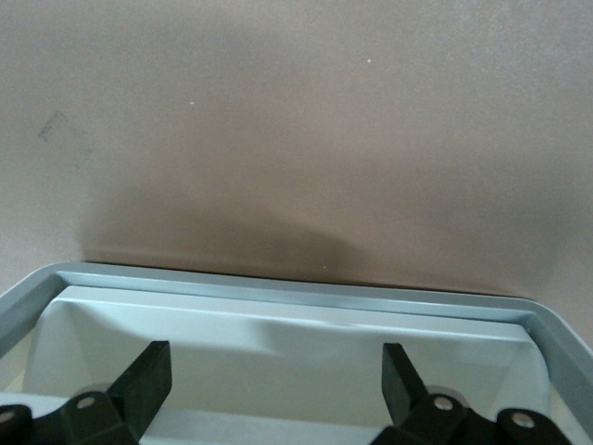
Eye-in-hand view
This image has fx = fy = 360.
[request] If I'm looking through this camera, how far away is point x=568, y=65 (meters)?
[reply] 0.142 m, roughly.
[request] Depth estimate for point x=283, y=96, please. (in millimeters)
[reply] 159 mm, roughly.
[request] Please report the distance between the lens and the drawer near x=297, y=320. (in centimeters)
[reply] I'd estimate 18.1 cm.
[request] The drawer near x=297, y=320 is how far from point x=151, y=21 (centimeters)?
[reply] Straight line: 15.0 cm.
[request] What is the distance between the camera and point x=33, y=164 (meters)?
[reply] About 0.187 m.
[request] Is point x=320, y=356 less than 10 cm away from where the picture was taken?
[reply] no
